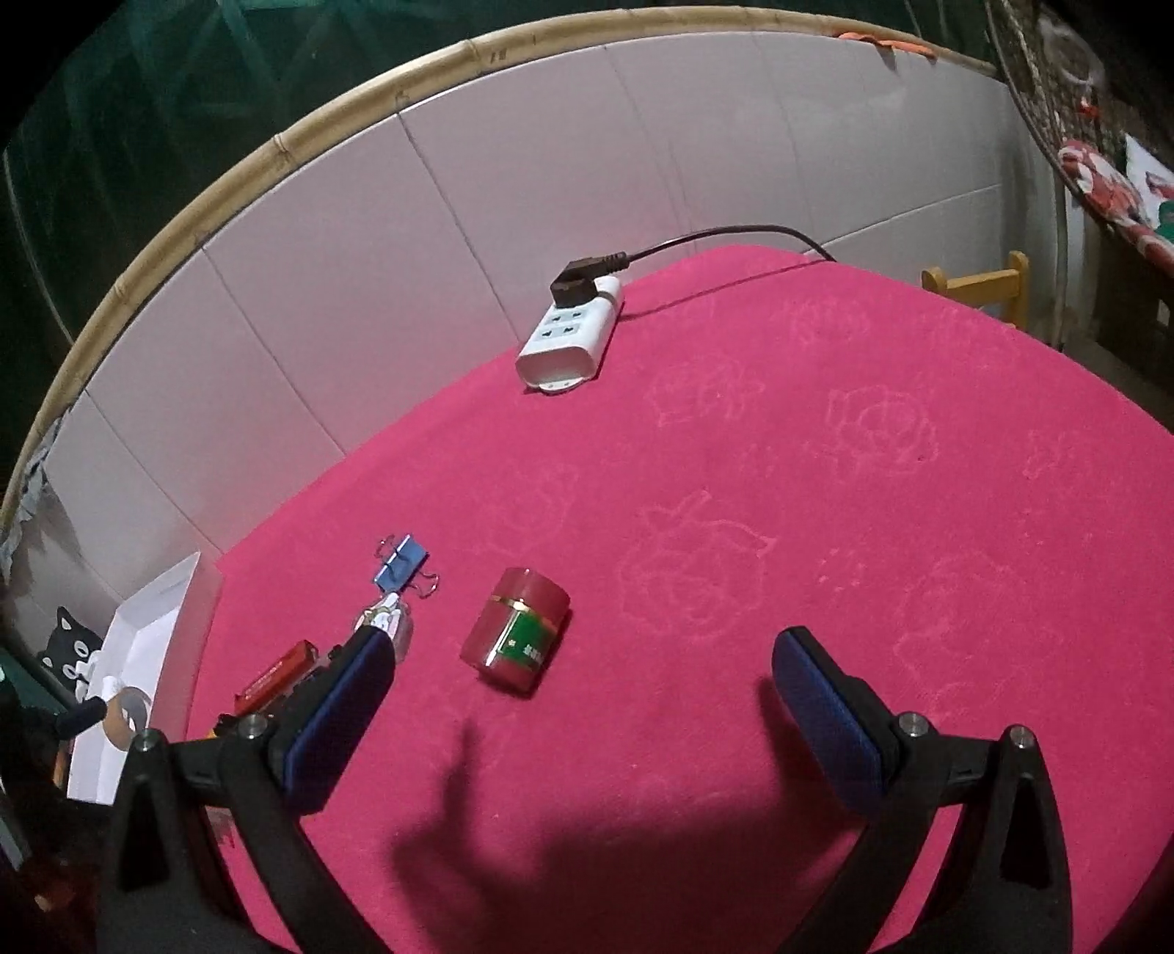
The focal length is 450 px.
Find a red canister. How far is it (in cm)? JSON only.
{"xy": [511, 641], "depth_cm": 14.4}
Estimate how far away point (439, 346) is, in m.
0.36
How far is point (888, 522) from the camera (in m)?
0.14
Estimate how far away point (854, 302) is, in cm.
23.3
